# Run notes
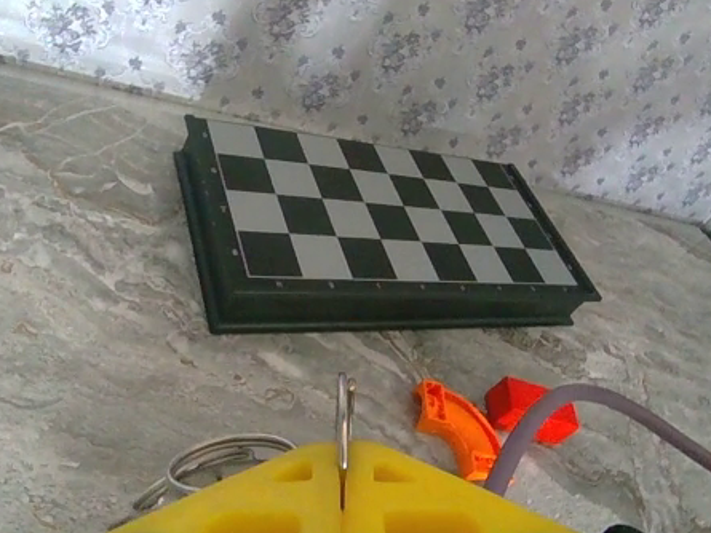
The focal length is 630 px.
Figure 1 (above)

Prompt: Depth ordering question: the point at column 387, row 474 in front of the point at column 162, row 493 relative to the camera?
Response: Yes

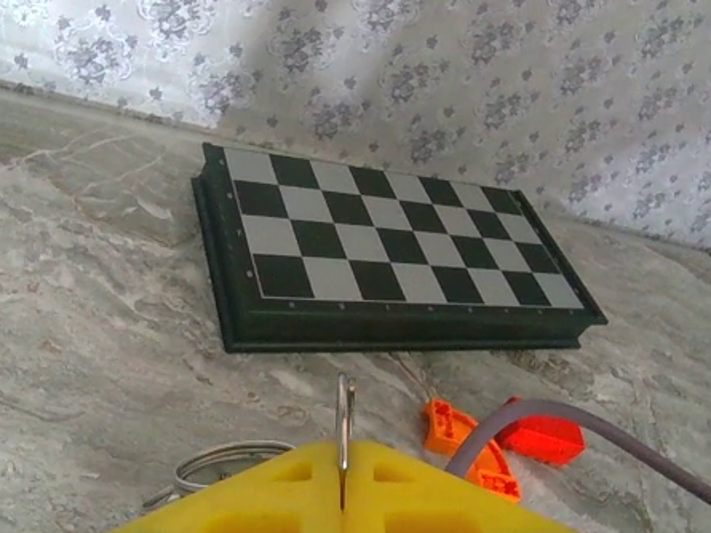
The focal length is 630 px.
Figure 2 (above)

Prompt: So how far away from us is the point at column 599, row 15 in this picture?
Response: About 24.2 in

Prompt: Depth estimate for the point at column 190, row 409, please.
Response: About 15.5 in

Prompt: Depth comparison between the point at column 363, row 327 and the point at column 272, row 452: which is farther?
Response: The point at column 363, row 327

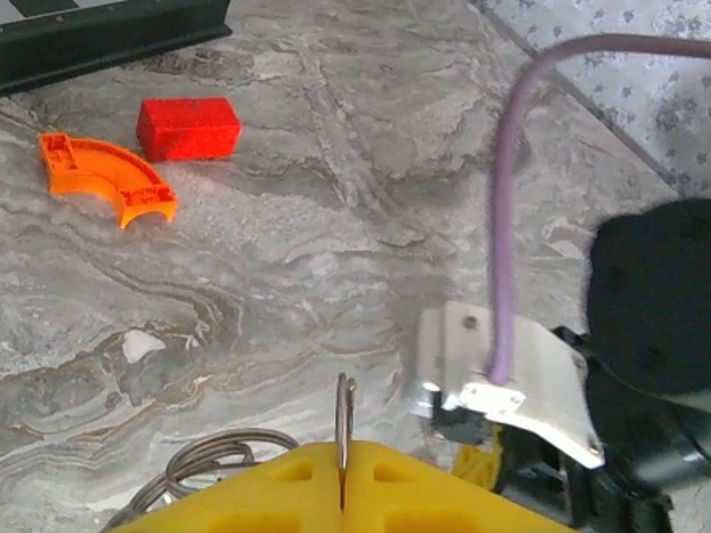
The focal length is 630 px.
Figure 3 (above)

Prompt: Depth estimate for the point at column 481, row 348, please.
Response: About 9.6 in

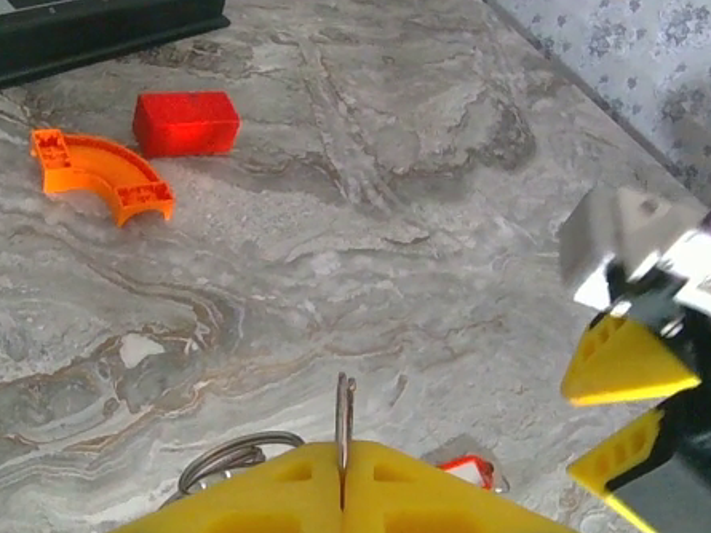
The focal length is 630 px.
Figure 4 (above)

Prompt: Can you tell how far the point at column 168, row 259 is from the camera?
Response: About 14.0 in

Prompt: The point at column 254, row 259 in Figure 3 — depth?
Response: About 15.5 in

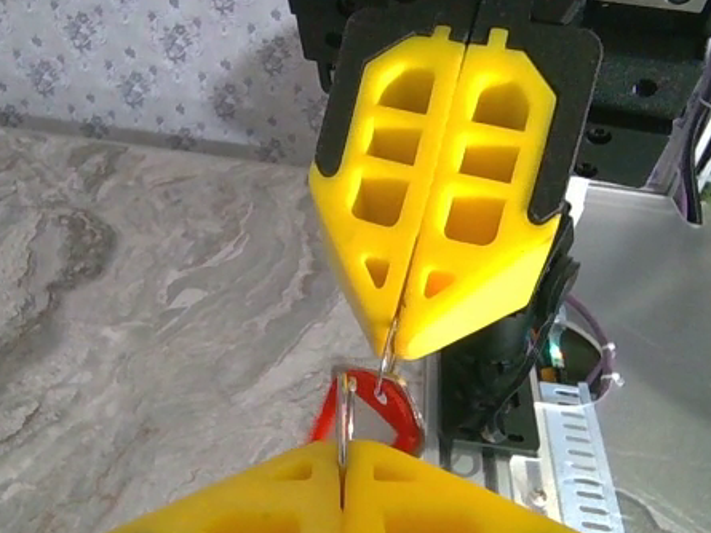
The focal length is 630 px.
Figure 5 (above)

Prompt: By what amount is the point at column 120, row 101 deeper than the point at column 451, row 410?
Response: About 12.1 in

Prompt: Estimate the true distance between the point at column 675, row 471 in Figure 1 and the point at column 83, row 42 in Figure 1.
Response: About 24.3 in

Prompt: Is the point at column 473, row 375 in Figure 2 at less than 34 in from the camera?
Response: Yes

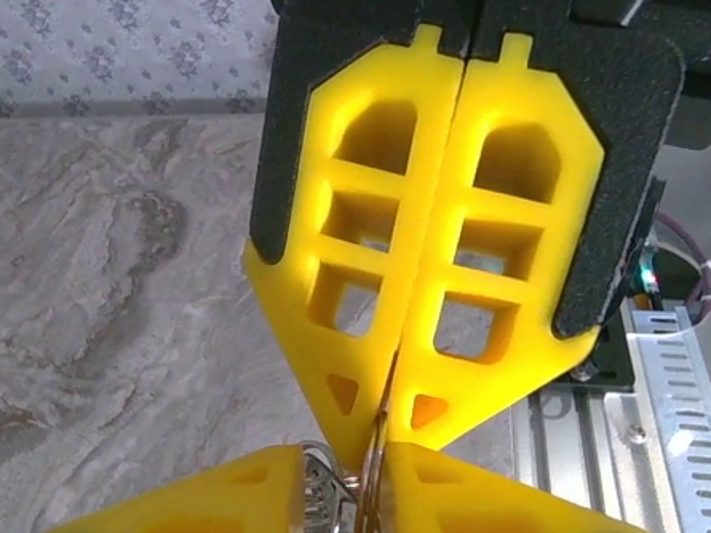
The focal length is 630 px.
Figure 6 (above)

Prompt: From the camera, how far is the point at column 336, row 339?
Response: About 3.6 in

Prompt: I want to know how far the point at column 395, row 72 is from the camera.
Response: About 3.3 in

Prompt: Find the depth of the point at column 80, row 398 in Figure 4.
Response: About 11.5 in

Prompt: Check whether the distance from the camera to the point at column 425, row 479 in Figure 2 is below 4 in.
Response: Yes

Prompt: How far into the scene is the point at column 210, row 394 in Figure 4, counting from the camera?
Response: About 12.6 in

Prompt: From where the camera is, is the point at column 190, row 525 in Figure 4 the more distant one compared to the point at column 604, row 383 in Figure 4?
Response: No

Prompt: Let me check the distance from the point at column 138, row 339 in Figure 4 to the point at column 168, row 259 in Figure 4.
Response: About 2.2 in

